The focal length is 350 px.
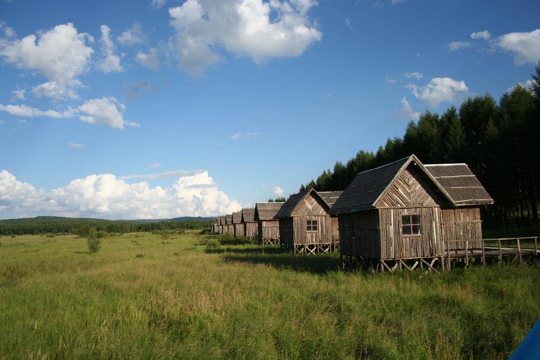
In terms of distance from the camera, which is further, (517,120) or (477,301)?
(517,120)

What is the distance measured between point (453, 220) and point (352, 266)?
6.64m

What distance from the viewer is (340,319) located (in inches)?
384

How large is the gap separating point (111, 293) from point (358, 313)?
9552 millimetres

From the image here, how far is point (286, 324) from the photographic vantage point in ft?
29.5

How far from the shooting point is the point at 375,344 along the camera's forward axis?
7781mm

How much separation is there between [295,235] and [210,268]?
40.9ft

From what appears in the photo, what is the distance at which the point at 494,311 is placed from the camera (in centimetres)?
1001

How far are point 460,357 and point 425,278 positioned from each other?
844 centimetres

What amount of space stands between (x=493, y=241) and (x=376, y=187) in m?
20.7

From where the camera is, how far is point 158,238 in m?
66.6

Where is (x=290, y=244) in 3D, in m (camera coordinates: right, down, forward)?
(1.85, 5.94, 32.66)

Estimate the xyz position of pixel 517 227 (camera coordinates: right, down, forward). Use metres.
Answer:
(25.62, 4.90, 36.53)

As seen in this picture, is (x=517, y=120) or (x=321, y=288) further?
(x=517, y=120)

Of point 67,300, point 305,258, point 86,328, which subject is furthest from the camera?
point 305,258

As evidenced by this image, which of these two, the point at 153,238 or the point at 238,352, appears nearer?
the point at 238,352

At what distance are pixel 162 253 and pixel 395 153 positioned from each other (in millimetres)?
38691

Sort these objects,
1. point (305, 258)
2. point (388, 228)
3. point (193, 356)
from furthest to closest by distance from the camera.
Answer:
point (305, 258)
point (388, 228)
point (193, 356)

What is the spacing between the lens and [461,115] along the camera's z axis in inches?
1836

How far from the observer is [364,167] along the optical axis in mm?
66375

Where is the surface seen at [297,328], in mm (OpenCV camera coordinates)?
(690, 3729, 8820)

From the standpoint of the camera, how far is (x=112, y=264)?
958 inches

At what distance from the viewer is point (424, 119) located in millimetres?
53312
